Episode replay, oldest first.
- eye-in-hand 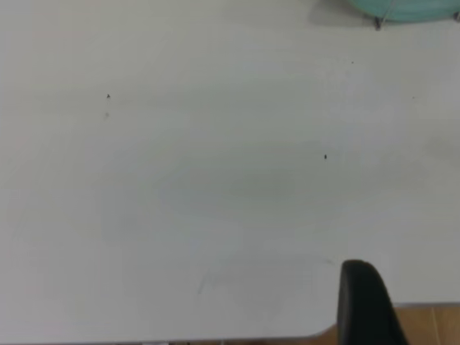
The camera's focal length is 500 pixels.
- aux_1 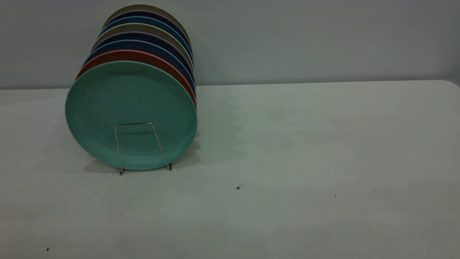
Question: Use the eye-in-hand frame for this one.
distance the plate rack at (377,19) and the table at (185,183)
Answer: about 259 mm

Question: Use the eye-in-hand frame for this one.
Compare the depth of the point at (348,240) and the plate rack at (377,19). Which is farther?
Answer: the plate rack at (377,19)

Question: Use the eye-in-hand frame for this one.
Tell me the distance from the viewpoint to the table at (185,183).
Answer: about 454 mm

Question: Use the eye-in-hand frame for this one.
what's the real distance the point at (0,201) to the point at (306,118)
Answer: about 286 mm

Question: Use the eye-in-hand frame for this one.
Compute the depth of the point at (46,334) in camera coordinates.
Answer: about 409 mm

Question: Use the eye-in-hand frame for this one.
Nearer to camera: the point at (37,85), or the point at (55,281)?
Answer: the point at (55,281)

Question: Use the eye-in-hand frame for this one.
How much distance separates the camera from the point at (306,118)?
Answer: about 473 mm

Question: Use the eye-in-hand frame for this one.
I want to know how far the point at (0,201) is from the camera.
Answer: about 458 mm

